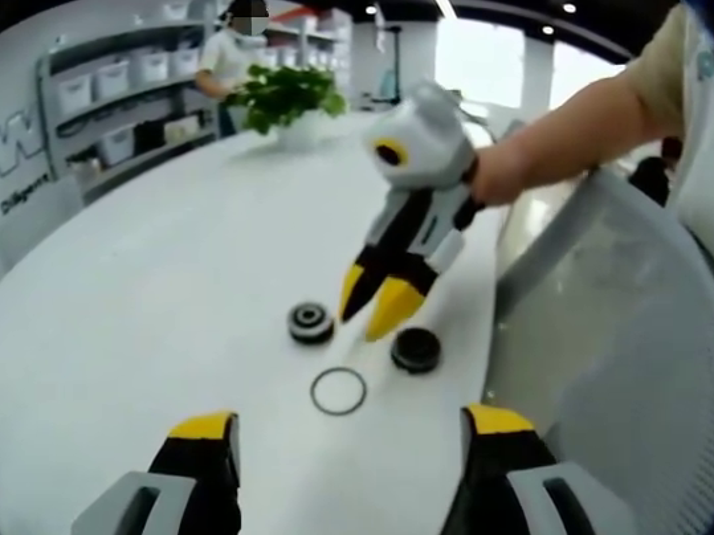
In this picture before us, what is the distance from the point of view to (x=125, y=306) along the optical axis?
0.275 m

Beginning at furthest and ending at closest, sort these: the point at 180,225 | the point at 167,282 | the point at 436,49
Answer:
the point at 436,49
the point at 180,225
the point at 167,282

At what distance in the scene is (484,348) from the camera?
9.45 inches

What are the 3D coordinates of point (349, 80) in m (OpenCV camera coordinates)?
(-0.093, -3.099, 3.900)

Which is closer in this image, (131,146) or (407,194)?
(407,194)

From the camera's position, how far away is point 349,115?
153.6 centimetres

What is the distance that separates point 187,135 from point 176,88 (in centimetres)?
57.4

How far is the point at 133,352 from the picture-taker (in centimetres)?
22.1

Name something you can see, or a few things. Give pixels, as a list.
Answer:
- loose black rubber ring (338, 391)

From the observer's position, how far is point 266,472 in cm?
15.2

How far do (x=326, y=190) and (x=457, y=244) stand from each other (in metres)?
0.393

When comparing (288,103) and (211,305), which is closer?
(211,305)

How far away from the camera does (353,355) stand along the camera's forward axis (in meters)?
0.238

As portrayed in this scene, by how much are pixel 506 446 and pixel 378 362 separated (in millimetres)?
168

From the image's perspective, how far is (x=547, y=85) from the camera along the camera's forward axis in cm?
331.1

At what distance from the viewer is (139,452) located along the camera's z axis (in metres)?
0.141

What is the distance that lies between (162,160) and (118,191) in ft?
5.807

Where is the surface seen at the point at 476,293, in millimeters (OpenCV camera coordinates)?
(138, 28, 303)
